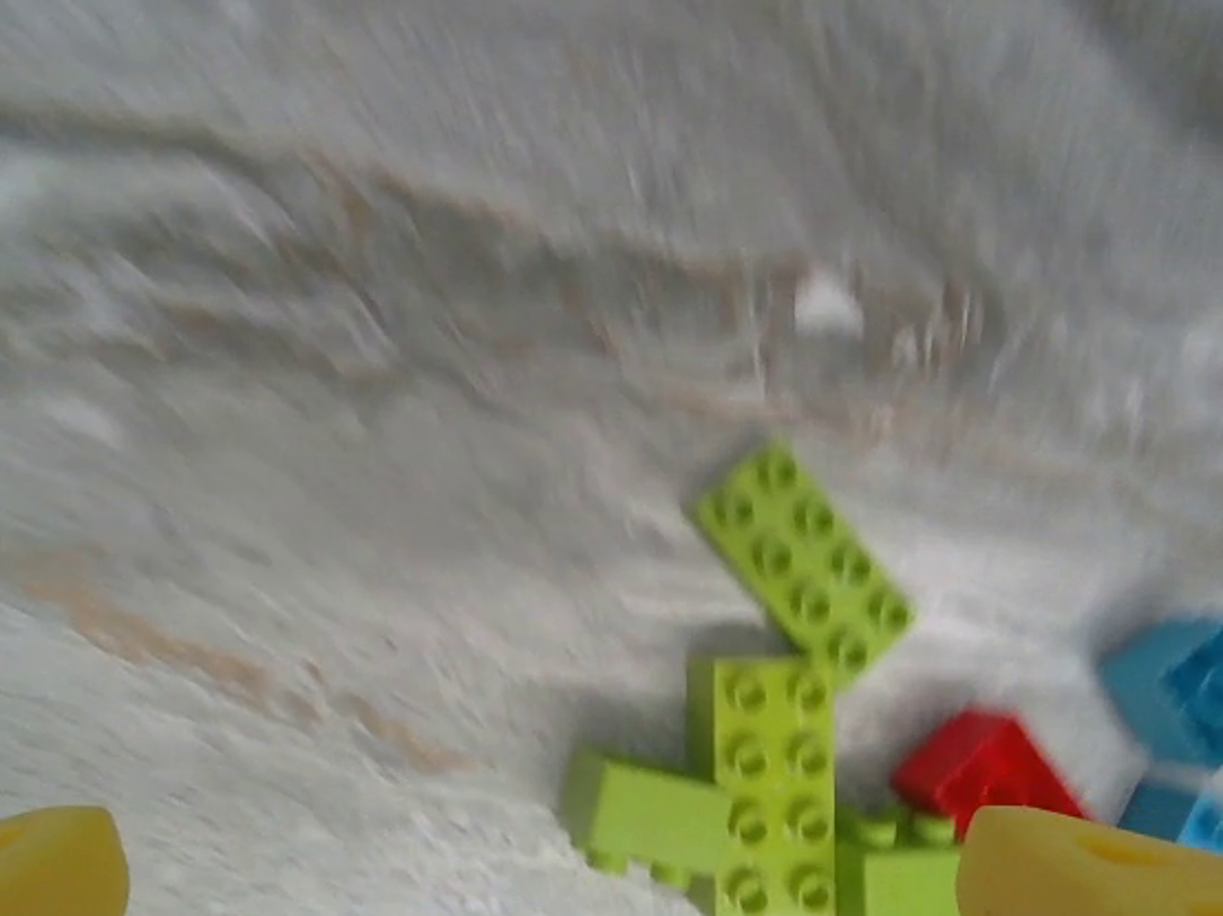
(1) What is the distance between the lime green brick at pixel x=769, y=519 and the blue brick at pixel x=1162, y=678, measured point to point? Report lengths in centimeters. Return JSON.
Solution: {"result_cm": 12.0}
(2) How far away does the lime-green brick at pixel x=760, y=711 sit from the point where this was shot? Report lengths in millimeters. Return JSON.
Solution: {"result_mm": 212}
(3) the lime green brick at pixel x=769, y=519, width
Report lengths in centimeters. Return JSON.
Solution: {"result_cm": 3.2}
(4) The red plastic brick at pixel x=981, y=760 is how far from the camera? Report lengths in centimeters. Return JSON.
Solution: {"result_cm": 22.1}
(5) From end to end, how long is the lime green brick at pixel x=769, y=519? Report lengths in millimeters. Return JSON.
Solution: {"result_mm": 63}
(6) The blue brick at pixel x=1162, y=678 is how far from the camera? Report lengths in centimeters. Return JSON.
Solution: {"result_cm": 23.6}
